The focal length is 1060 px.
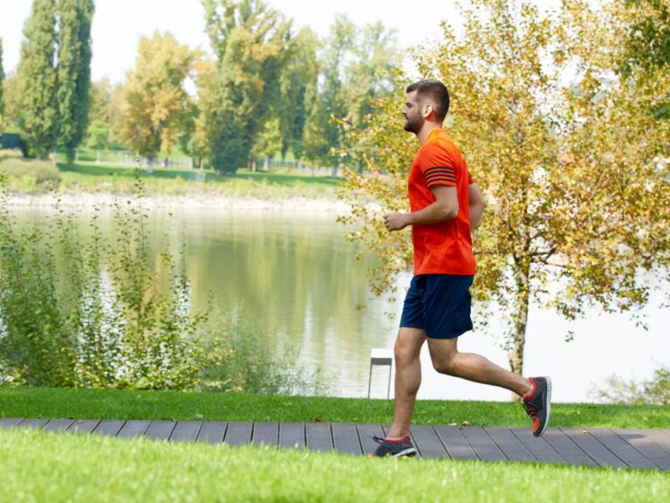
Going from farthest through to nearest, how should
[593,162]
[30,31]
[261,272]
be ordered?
1. [30,31]
2. [261,272]
3. [593,162]

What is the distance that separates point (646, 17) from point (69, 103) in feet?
166

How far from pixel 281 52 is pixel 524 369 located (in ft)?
179

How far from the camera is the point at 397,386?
5815 mm

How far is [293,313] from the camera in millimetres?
26543

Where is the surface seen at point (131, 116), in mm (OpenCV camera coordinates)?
(-13739, -9094, 71158)

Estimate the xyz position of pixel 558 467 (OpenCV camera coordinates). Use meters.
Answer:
(1.21, 1.17, 5.78)

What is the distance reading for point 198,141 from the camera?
70432 mm

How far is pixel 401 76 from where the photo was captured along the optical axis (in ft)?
55.2

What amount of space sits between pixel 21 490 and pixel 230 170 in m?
67.6

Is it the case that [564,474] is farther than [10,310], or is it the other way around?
[10,310]

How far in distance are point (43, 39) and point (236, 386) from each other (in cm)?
4809

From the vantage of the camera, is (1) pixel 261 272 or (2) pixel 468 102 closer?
(2) pixel 468 102

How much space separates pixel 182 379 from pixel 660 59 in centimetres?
716

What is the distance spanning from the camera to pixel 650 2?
13.4m

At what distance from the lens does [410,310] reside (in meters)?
5.72

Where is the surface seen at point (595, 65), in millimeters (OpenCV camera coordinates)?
(3881, -2765, 15953)

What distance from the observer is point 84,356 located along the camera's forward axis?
1246cm

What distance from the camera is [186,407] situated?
777 cm

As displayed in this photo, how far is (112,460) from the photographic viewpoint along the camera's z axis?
14.6 ft

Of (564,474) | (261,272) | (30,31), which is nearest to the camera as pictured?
(564,474)

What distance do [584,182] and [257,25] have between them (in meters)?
61.9
